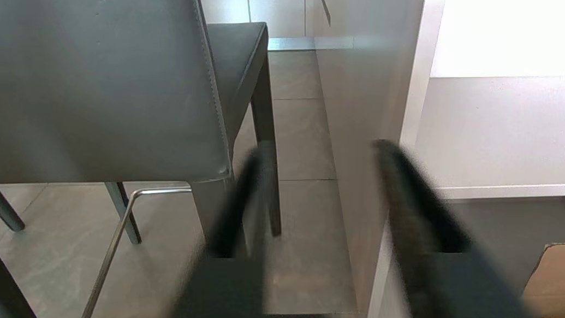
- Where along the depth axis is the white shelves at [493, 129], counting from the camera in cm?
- 48.5 centimeters
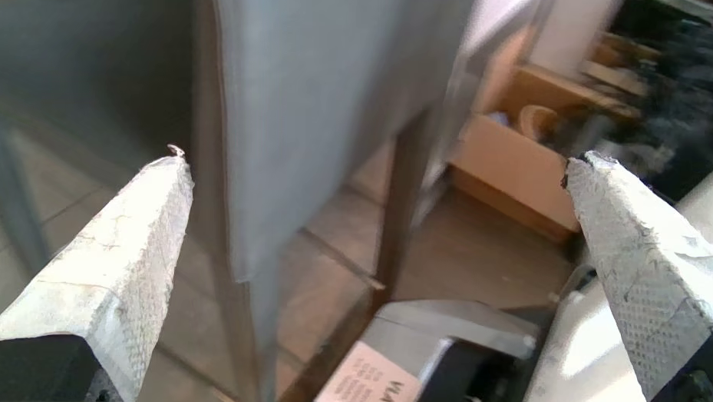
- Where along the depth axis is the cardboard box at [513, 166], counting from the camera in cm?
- 105.0 centimeters
